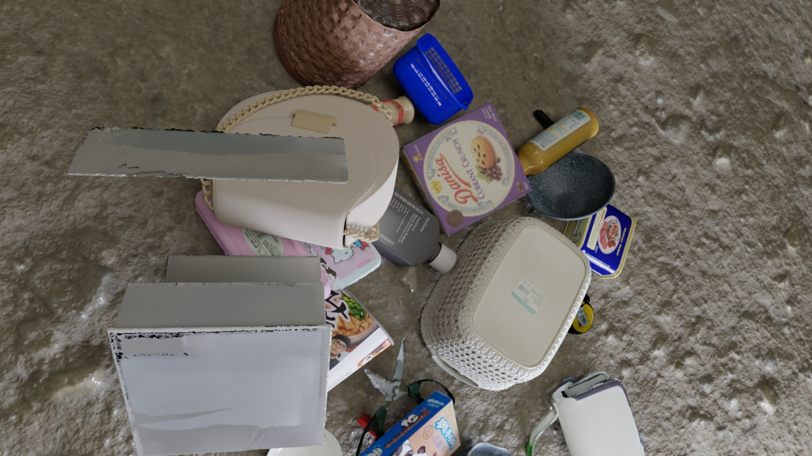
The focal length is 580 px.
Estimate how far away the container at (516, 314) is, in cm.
82.1
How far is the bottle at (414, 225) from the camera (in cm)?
80.9
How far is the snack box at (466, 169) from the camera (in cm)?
84.2
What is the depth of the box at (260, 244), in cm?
69.5
